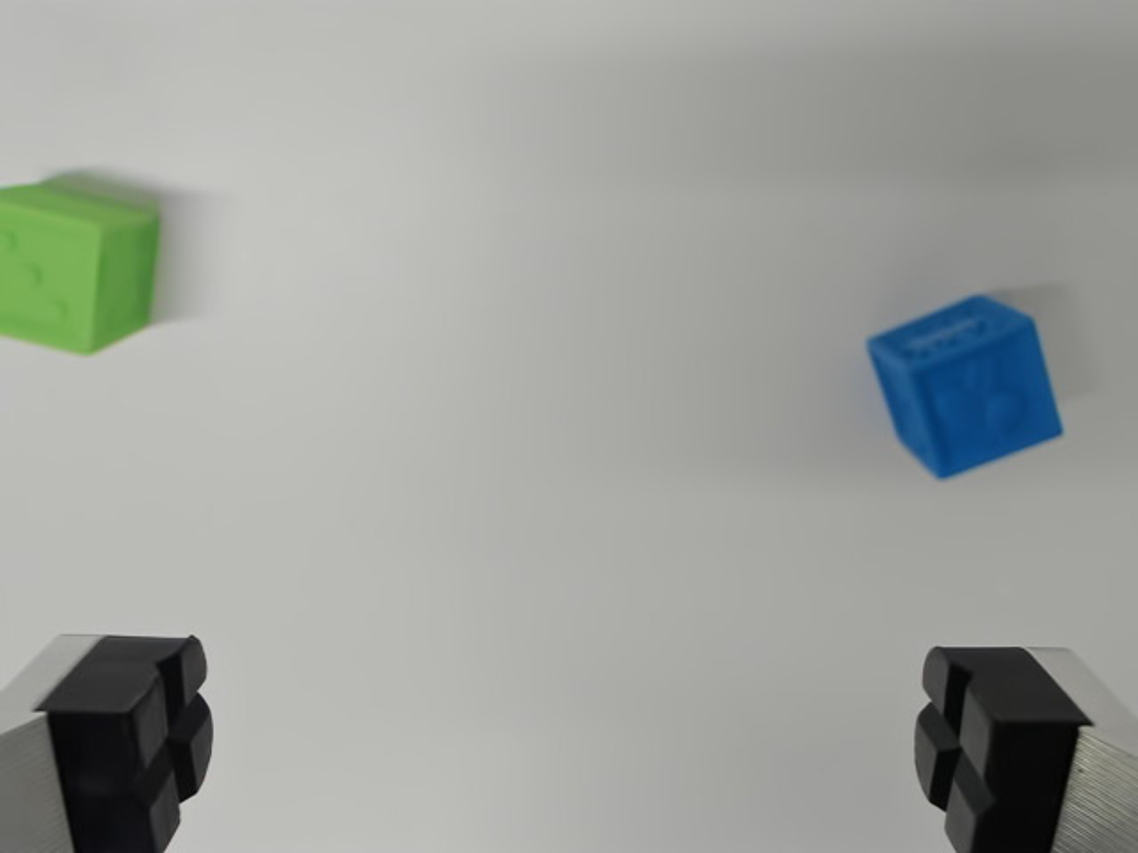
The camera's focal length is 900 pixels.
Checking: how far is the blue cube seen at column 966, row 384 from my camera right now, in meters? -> About 0.379 m from the camera.
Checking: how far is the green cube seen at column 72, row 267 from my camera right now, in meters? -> About 0.356 m from the camera.
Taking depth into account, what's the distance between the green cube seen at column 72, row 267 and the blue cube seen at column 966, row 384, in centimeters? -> Best guess: 36.5 cm.
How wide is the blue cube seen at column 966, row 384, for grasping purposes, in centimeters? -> Somewhere near 6.7 cm.
